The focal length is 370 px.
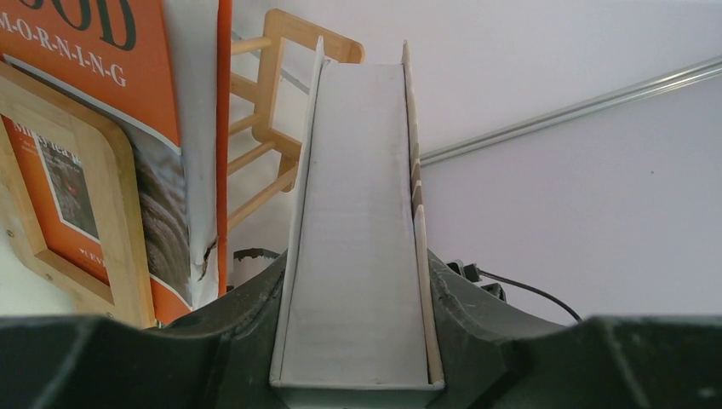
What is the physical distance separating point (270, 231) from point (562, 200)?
0.68 m

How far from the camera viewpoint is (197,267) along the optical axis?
0.25 meters

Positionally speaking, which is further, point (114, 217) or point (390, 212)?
point (114, 217)

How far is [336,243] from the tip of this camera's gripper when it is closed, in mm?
40

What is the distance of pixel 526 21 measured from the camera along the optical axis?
64.3 centimetres

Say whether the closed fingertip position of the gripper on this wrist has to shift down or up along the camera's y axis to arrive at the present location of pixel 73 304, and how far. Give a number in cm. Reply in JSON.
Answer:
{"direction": "down", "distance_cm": 8.0}

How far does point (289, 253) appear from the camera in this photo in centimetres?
10.7

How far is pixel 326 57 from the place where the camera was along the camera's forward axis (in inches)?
19.04

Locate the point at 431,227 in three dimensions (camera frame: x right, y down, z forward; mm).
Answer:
(195, 60, 1040)

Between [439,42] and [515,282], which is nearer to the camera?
[439,42]

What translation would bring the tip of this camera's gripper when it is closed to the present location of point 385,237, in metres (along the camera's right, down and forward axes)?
(0.008, -0.008, -0.037)

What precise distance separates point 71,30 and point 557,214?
91.3 cm

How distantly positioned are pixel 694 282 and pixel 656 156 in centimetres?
26.6

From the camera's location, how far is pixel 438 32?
0.66 m

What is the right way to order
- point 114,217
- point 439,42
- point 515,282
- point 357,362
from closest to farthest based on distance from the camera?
point 357,362, point 114,217, point 439,42, point 515,282

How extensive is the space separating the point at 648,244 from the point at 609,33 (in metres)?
0.43

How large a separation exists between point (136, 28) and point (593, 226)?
900 millimetres

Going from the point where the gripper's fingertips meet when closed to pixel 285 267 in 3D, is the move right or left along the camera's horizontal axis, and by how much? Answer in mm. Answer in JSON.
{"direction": "left", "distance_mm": 22}

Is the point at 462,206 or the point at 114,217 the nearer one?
the point at 114,217

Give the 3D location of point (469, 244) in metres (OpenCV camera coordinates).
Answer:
(0.281, 0.100, 0.961)

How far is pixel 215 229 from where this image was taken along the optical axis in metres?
0.25

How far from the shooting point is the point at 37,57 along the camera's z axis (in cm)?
20.9

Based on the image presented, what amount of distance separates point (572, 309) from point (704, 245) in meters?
0.27

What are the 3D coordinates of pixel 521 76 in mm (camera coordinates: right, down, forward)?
(339, -277, 776)

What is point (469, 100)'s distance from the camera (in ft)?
2.79

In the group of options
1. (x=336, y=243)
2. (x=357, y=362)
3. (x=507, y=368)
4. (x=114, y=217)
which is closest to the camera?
(x=507, y=368)

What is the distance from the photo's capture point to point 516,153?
3.137 feet
